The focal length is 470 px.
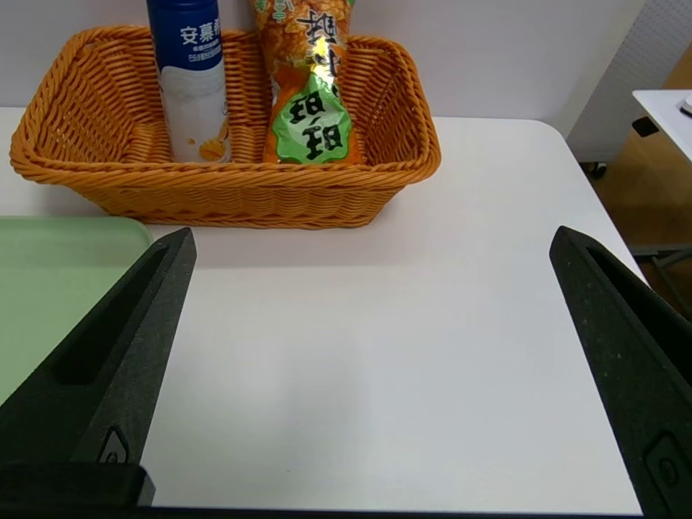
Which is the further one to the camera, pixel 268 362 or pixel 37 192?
pixel 37 192

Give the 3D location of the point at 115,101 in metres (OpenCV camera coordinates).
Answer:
(-0.210, -0.144, 0.421)

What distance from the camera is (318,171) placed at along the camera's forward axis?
1.024 ft

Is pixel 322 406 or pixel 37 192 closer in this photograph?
pixel 322 406

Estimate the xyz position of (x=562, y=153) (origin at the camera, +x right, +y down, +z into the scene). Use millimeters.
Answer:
(227, -112, 500)

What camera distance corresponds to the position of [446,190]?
44.9cm

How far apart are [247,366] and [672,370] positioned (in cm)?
26.6

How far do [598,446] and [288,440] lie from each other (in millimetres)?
196

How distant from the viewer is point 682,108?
1031 millimetres

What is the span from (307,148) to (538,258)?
0.216 metres

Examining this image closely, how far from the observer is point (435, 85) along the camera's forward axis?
48.7 centimetres

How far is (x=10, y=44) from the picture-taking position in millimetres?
415

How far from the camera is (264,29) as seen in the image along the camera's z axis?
1.219 ft

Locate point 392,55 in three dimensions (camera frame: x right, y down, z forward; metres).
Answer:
(0.042, -0.184, 0.426)

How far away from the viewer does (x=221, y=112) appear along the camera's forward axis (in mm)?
363

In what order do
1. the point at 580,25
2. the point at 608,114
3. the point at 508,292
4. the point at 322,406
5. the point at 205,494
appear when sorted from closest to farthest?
the point at 205,494 → the point at 322,406 → the point at 508,292 → the point at 580,25 → the point at 608,114

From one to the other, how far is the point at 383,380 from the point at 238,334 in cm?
10.5

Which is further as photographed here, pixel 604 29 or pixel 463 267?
pixel 604 29

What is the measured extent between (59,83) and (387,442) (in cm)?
35.5

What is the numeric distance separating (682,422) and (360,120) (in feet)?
1.385

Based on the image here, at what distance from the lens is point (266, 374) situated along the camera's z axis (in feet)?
1.013

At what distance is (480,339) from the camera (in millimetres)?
345

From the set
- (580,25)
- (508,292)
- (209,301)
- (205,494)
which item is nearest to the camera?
(205,494)
